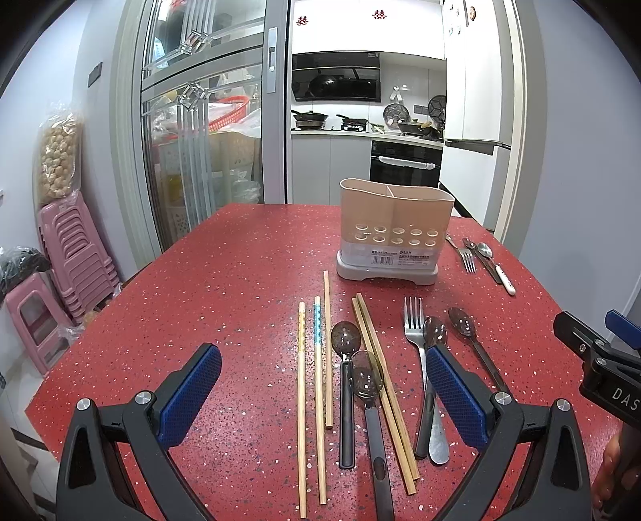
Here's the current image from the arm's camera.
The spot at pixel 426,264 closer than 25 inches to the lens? Yes.
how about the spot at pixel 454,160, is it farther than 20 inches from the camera Yes.
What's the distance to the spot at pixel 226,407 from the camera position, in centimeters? 20.5 centimeters.
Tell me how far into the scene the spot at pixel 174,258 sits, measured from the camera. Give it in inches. 18.1 inches.
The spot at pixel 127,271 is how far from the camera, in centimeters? 110.5 centimeters.
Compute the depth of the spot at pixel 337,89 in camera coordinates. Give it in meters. 1.970 meters.
